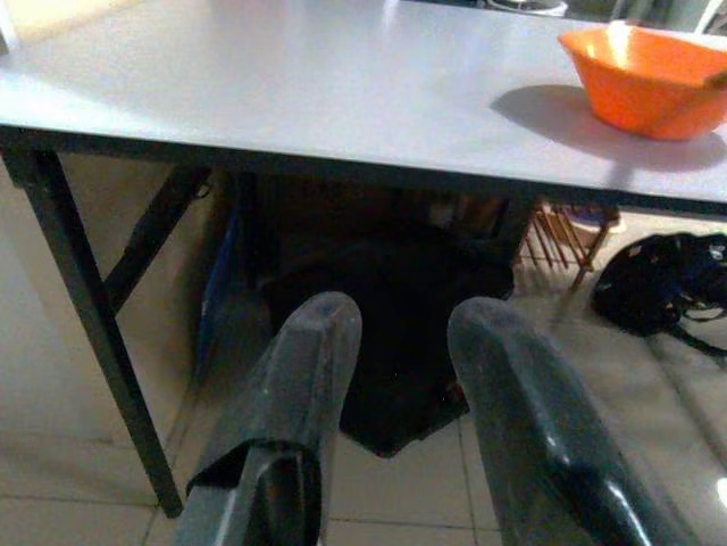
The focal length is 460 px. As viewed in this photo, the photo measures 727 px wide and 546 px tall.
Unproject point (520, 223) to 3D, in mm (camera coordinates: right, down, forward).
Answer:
(375, -119, 1134)

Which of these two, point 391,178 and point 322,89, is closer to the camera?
point 391,178

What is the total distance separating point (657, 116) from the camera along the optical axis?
375 millimetres

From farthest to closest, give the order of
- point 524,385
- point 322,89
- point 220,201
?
point 220,201, point 322,89, point 524,385

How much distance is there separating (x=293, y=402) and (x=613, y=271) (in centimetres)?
135.1

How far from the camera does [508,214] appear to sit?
1120mm

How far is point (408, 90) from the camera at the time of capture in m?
0.427

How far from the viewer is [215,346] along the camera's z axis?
1.009 m

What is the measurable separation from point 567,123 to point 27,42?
500mm

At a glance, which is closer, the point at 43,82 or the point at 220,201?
the point at 43,82

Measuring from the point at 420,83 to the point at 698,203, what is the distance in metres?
0.256

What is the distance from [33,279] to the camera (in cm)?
56.1

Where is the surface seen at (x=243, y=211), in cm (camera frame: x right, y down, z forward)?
(-28.5, -14.1, 106.6)

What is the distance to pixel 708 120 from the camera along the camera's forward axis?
1.200 ft

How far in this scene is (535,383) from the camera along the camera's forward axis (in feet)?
0.214

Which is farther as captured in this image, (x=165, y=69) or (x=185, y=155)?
(x=165, y=69)

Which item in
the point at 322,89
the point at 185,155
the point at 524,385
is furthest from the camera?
the point at 322,89

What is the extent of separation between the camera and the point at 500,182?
1.067 ft

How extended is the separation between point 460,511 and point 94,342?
2.189ft

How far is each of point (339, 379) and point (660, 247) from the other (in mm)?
1298

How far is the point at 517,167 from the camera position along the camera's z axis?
1.089 ft

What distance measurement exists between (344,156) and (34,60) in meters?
0.302

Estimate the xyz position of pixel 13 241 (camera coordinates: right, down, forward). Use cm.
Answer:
(-40.3, -3.5, 52.4)
